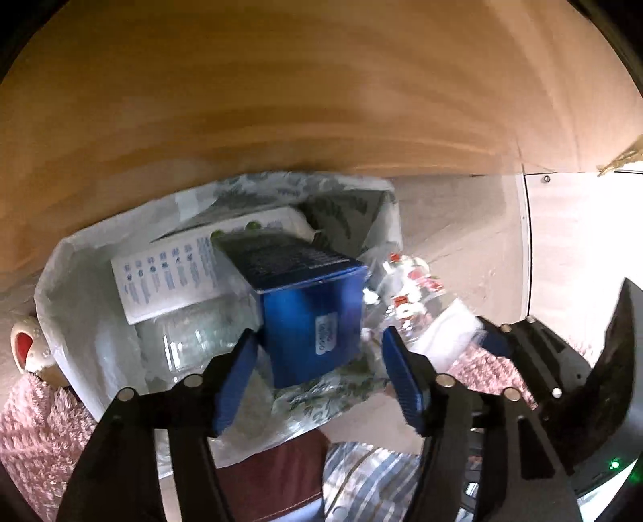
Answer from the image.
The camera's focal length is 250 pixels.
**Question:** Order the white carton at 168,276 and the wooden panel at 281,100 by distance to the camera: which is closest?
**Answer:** the wooden panel

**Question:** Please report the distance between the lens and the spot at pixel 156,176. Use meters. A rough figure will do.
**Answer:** I'd say 0.10 m.

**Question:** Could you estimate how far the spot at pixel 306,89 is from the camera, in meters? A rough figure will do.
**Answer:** The spot at pixel 306,89 sits about 0.07 m away.

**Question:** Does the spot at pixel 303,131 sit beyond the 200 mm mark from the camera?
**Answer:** No

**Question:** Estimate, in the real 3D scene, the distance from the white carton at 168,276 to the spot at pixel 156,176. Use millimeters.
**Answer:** It comes to 129 mm.

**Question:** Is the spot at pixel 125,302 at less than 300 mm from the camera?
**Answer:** Yes

